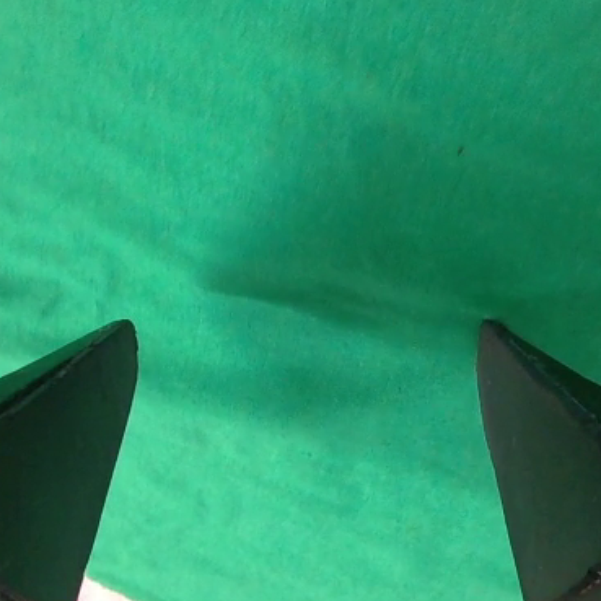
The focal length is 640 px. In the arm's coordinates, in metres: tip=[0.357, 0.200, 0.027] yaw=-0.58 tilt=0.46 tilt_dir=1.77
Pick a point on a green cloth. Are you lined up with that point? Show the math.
Green cloth: pixel (305, 122)
Where the gripper would land: (322, 307)
Error right in the image ≈ -0.003 m
Error up in the image ≈ 0.047 m
Image right, in the arm's axes = (cos(yaw), sin(yaw)) = (cos(-0.58), sin(-0.58)) = (0.836, -0.548)
Image up, in the arm's axes = (-sin(yaw), cos(yaw)) = (0.548, 0.836)
Move = error right * image right + error up * image up = -0.003 * (0.836, -0.548) + 0.047 * (0.548, 0.836) = (0.023, 0.041) m
New position = tip + move = (0.357, 0.200) + (0.023, 0.041) = (0.380, 0.241) m
Distance to move = sqrt(0.023^2 + 0.041^2) = 0.047 m
Lined up (within 0.02 m)? 0.047 >= 0.02, so no
